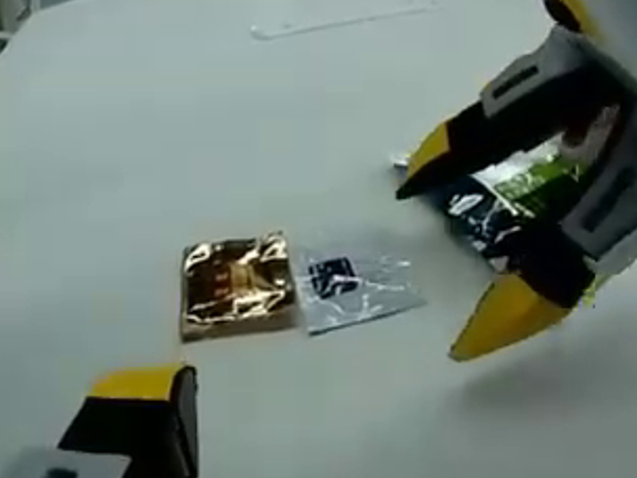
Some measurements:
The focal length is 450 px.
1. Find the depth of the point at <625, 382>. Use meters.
around 0.172 meters
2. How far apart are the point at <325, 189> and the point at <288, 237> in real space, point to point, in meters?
around 0.048 meters
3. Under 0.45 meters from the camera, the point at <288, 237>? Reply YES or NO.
YES
